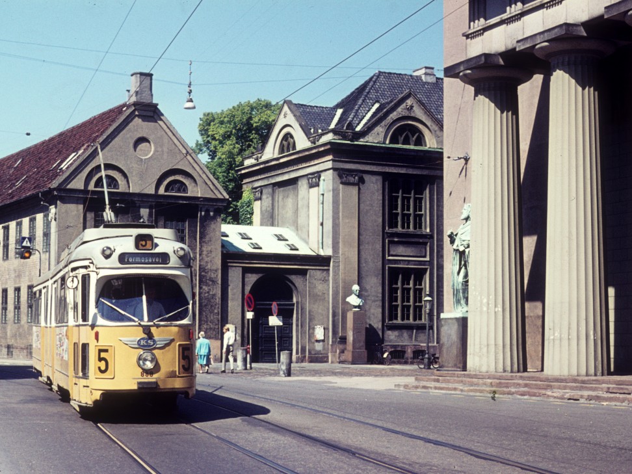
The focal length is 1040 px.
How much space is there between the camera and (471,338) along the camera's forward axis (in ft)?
90.7

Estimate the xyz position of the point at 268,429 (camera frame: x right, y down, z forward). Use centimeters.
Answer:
(-71, 289, 1552)

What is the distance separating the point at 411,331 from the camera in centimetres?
5142

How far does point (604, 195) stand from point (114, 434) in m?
15.0

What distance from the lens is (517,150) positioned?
27642 mm

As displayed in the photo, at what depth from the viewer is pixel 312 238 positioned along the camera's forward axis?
5213 centimetres

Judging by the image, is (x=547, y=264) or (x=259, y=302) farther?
(x=259, y=302)

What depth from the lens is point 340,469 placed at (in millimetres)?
11315

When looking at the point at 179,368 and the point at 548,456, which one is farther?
the point at 179,368

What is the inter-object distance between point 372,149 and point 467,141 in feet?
56.1

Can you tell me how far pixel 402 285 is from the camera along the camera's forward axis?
5176 centimetres

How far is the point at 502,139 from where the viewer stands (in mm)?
27545

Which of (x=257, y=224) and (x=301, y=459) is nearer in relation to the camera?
(x=301, y=459)

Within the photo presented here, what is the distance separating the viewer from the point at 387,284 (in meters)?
51.1

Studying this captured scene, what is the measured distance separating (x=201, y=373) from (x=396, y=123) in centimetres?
1958

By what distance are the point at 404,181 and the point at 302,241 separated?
239 inches

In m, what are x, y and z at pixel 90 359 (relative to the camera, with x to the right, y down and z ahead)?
(-3.50, 1.89, 16.00)

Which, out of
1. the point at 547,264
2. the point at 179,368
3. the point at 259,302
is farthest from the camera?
the point at 259,302

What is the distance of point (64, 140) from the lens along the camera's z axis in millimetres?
56537

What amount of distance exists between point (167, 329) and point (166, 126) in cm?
3610

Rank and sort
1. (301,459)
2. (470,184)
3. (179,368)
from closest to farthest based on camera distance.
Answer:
1. (301,459)
2. (179,368)
3. (470,184)

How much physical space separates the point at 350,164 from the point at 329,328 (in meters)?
8.03

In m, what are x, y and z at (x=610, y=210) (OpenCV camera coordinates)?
(7.89, -0.72, 27.85)
